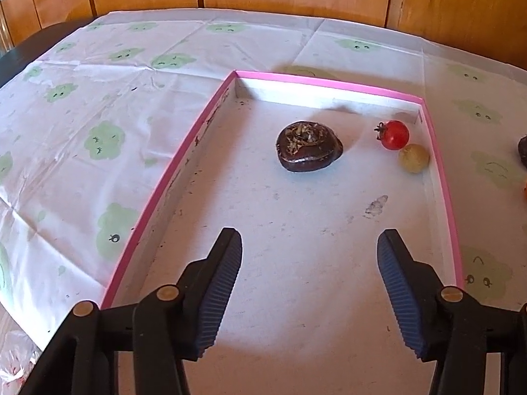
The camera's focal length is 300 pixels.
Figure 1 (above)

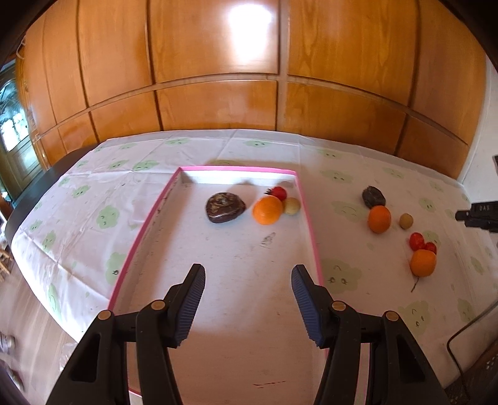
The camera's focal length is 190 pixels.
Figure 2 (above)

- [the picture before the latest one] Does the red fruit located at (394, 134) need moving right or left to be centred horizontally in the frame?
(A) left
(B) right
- A
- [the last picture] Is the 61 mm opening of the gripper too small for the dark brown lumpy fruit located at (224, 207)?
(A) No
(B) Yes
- A
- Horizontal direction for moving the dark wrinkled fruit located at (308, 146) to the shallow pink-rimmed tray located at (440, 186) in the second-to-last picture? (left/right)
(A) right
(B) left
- A
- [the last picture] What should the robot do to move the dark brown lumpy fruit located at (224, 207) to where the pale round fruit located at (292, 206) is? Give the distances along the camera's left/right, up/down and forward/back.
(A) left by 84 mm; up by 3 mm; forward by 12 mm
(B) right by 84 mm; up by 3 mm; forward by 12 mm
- B
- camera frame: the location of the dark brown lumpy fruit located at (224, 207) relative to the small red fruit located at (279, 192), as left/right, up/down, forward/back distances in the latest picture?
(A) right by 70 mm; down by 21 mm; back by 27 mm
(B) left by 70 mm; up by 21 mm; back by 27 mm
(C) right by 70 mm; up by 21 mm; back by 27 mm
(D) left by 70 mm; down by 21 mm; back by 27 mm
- D
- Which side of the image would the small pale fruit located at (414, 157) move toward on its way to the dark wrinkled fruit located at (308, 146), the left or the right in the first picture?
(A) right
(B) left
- B
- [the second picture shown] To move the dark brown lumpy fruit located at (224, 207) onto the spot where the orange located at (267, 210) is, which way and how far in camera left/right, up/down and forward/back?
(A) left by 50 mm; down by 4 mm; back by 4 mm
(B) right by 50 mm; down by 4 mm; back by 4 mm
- B
